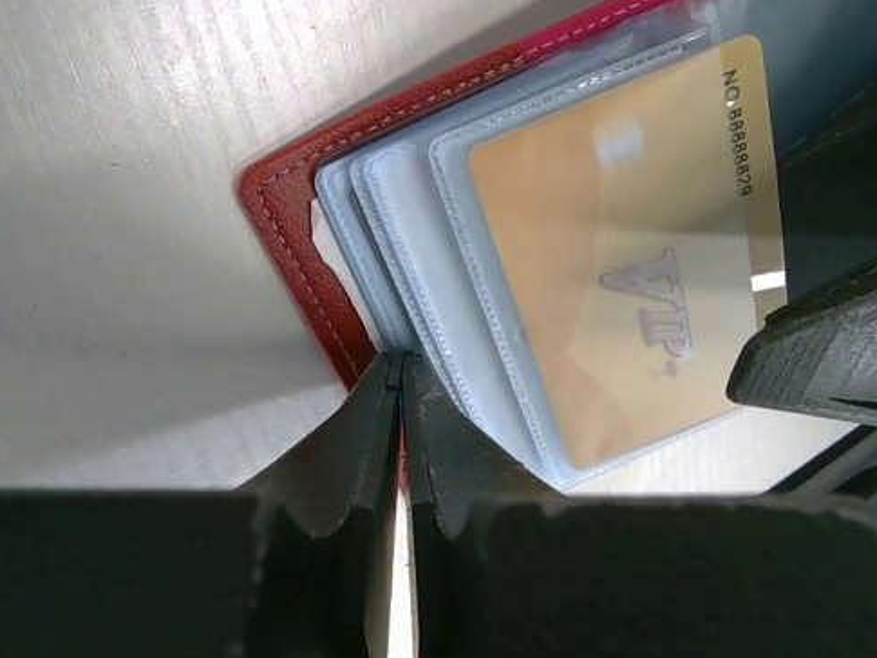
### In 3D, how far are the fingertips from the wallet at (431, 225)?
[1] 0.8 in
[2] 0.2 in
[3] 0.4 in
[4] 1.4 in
4

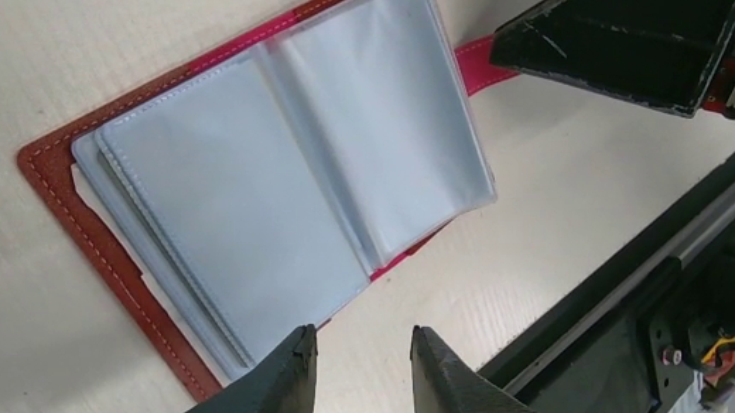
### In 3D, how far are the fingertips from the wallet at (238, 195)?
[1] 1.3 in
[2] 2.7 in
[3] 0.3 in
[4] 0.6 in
2

